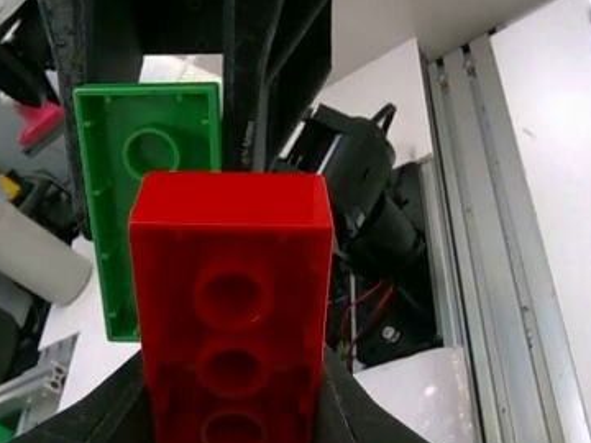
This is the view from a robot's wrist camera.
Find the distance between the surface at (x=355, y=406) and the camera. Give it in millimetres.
~102 millimetres
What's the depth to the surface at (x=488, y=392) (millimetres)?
~437 millimetres
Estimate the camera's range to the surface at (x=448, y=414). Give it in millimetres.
~430 millimetres
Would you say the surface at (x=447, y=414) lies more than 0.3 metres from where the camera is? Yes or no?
yes
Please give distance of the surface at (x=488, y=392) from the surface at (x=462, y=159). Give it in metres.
~0.232 metres
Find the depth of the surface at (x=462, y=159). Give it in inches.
~23.3 inches
